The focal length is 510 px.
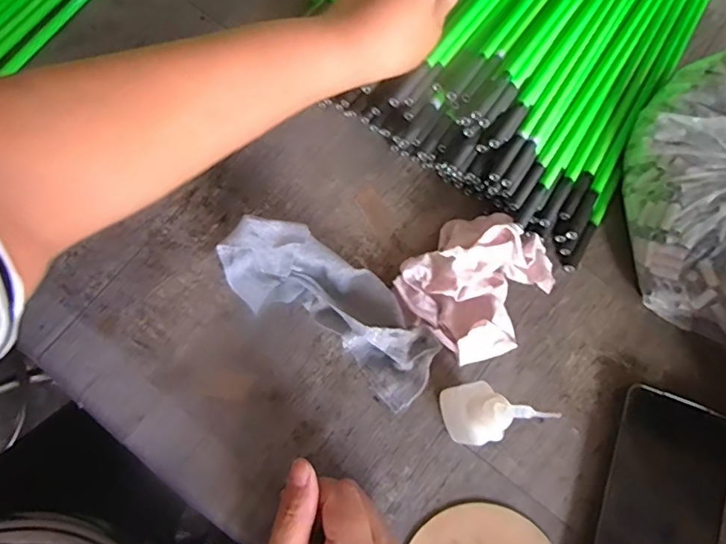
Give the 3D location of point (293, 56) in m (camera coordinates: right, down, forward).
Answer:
(-0.039, -0.118, 0.280)

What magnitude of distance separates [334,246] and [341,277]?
1.44 inches

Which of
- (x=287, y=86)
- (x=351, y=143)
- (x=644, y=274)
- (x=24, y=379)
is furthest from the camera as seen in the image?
(x=24, y=379)

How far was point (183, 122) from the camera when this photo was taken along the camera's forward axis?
263 millimetres

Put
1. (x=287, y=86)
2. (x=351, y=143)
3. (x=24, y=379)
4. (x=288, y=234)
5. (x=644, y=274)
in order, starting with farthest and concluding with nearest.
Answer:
(x=24, y=379)
(x=351, y=143)
(x=644, y=274)
(x=288, y=234)
(x=287, y=86)

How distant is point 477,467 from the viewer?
0.338 m

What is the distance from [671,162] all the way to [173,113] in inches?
12.71

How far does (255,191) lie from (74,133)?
0.156 meters

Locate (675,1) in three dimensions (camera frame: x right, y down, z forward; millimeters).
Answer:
(257, -224, 436)

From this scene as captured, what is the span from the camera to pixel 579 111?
388mm

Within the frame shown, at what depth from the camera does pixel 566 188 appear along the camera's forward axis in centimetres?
37.7

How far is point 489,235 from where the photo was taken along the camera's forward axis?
345mm

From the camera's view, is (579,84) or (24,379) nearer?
(579,84)

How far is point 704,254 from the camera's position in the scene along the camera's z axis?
335mm

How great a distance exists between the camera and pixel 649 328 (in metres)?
0.376

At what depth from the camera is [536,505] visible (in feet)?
1.094

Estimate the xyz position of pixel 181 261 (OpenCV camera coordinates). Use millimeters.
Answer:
(-131, -7, 364)

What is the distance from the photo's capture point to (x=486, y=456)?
343mm

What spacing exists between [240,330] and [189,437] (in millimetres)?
76

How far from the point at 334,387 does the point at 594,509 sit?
0.183 m

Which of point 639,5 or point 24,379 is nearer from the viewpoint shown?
point 639,5

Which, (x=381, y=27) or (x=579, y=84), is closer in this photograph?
(x=381, y=27)

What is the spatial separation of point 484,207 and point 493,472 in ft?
0.610
